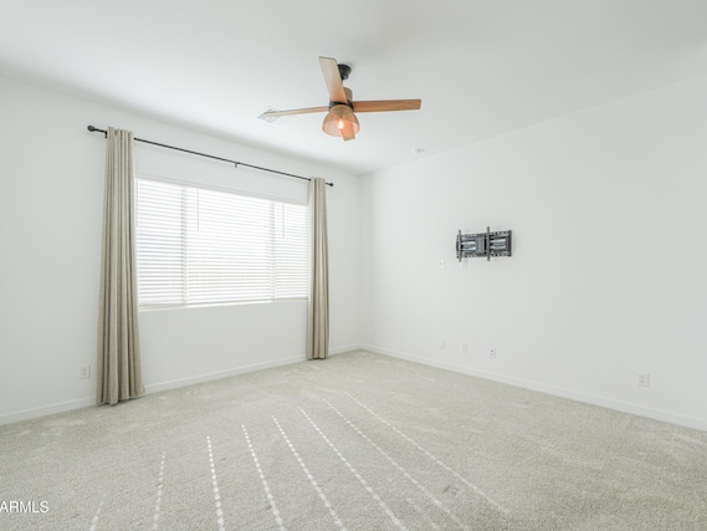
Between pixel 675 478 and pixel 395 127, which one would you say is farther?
pixel 395 127

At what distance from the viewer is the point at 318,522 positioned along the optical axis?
6.04ft

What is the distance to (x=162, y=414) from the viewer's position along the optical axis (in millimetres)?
3251

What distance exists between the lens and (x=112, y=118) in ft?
11.8

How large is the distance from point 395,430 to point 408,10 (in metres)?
2.98

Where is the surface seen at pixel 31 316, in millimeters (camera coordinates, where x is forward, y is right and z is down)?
(3175, -2802, 444)

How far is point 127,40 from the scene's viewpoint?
2523 millimetres

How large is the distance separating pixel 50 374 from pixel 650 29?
17.7 feet

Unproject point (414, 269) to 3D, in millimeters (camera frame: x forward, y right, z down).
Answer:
(5192, 884, 54)

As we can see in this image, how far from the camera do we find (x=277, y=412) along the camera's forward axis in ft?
10.9

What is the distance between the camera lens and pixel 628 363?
3.27m

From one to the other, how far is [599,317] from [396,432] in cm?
225

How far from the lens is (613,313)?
335cm

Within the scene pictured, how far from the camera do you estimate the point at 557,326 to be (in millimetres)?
3721

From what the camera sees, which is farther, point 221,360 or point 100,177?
point 221,360

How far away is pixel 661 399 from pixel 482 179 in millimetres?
2786

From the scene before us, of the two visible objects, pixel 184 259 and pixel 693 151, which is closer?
pixel 693 151

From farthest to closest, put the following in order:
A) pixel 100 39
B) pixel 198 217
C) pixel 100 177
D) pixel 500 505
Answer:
pixel 198 217 > pixel 100 177 > pixel 100 39 > pixel 500 505

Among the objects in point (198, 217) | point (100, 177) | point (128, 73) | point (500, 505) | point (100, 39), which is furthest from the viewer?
point (198, 217)

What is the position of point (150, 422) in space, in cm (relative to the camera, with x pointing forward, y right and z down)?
(309, -172, 133)

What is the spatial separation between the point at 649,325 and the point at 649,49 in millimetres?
2217

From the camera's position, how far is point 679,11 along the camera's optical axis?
2183 millimetres

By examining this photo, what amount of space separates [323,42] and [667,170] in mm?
3051
